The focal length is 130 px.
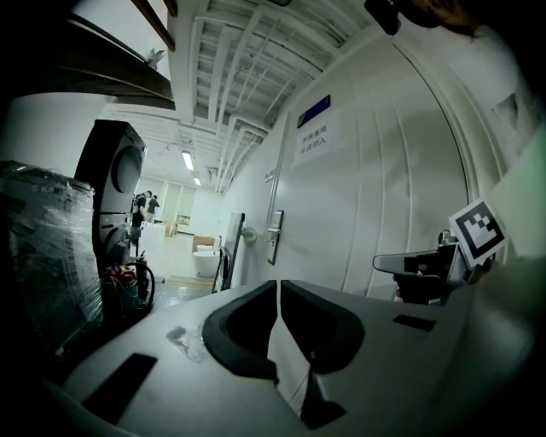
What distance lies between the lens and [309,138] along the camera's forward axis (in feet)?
2.170

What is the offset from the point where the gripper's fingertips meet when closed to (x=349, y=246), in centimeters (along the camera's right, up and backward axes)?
(23.0, -3.8, -27.1)

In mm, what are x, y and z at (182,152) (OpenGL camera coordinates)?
(-2073, 1456, -2305)

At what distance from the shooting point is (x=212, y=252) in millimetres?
2708

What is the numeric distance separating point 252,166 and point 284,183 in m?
1.264

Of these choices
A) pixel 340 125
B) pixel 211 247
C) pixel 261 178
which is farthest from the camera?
pixel 211 247

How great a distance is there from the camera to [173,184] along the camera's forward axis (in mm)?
5053

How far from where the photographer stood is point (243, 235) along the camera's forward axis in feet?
3.496

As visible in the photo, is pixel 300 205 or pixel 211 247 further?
pixel 211 247

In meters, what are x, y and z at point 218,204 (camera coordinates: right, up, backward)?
(-2.519, 0.603, -5.404)

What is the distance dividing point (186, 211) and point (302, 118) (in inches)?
245.21

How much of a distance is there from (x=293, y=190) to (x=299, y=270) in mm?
425

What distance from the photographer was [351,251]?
0.371 metres

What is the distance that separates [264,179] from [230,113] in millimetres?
1324

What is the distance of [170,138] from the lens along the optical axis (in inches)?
79.69

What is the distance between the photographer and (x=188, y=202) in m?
5.285

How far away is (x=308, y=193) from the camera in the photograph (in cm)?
59.9

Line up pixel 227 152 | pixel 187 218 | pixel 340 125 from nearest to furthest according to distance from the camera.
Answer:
pixel 340 125, pixel 227 152, pixel 187 218

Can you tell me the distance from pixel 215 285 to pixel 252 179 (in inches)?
57.03

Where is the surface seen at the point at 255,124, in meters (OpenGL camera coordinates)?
(-0.249, 1.147, -1.362)

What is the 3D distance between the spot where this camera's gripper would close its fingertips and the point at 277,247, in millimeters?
638

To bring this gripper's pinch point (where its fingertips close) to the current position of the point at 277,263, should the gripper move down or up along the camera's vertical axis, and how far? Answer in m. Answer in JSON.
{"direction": "down", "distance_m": 0.204}

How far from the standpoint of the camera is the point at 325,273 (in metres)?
0.435

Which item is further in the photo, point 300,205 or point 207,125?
point 207,125

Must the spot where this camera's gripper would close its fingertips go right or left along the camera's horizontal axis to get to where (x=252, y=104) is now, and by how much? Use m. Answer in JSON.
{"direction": "left", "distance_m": 0.320}

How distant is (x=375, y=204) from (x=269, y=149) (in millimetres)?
1276
